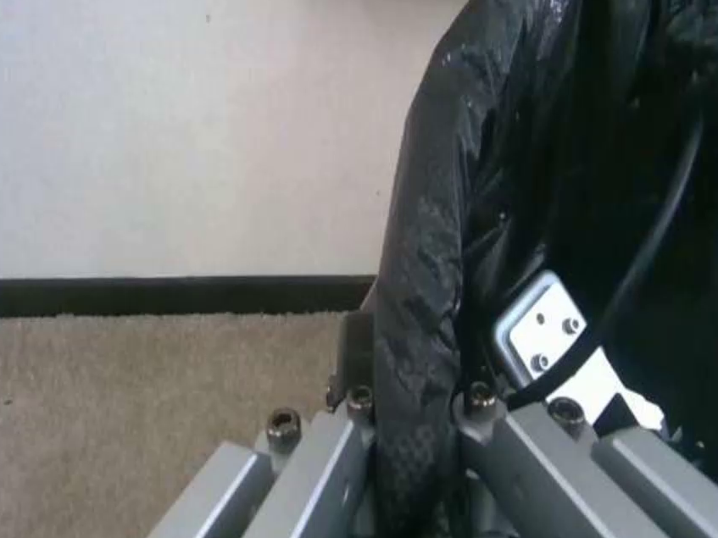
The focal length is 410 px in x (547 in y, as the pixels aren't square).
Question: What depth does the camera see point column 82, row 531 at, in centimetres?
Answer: Maybe 45.4 cm.

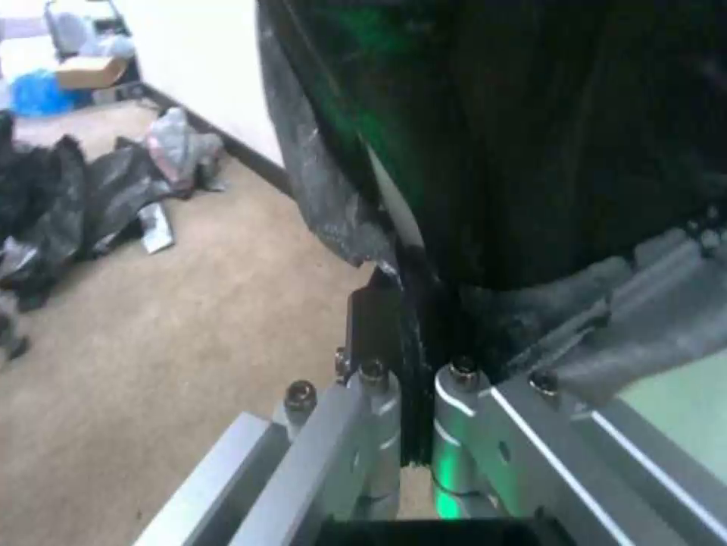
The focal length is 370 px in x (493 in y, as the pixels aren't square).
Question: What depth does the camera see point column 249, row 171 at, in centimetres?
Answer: Maybe 107.1 cm.

